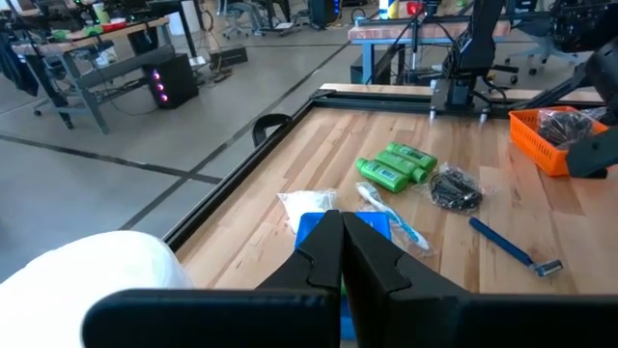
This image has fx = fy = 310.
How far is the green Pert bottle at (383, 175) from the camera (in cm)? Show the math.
Real size ~ 10.2 cm
Edges: (356, 160), (405, 187)
Size in pixels = sqrt((405 - 356)**2 + (187 - 160)**2) = 56 px
Distance from the camera = focal length * real size / size in pixels = 310 * 10.2 / 56 = 56.5 cm
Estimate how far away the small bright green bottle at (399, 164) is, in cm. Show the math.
Real size ~ 9.6 cm
Edges: (378, 154), (426, 177)
Size in pixels = sqrt((426 - 378)**2 + (177 - 154)**2) = 53 px
Distance from the camera = focal length * real size / size in pixels = 310 * 9.6 / 53 = 56.2 cm
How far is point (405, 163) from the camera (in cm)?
54.4
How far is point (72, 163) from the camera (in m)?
2.743
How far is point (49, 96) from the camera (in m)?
3.230
